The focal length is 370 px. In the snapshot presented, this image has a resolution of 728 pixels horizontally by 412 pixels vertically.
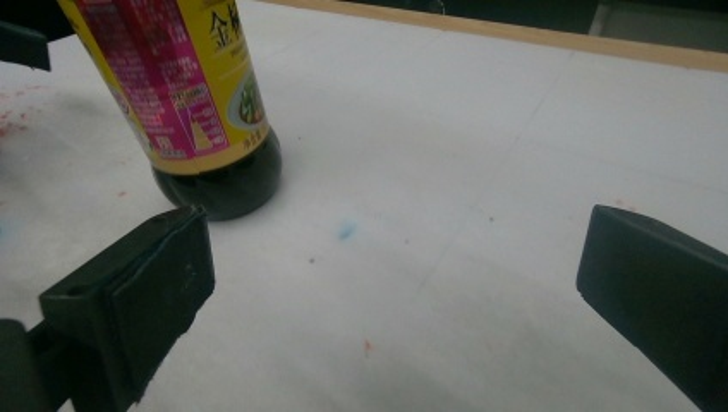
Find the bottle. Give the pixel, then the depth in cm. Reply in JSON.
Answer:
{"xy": [184, 103], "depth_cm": 14.8}

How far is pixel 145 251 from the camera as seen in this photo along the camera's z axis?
0.07 metres

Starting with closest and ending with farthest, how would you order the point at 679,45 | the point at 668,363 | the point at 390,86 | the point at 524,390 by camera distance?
the point at 668,363
the point at 524,390
the point at 390,86
the point at 679,45

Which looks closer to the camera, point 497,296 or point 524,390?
point 524,390

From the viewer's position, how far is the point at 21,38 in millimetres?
220

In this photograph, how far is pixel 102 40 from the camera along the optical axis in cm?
13.1

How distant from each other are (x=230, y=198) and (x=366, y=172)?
0.08 metres

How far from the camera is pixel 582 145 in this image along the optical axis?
223 mm

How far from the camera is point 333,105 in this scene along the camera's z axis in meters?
0.28

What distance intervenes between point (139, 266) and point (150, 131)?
0.12m

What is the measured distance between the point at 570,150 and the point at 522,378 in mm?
147

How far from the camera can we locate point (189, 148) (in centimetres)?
16.1

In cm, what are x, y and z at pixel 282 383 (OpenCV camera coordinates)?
(-2.9, 6.4, 13.4)

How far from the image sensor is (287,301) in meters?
0.16

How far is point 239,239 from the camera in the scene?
0.19 metres

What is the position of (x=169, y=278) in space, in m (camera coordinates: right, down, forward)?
(-0.036, 0.014, 0.069)

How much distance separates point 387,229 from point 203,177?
3.53 inches
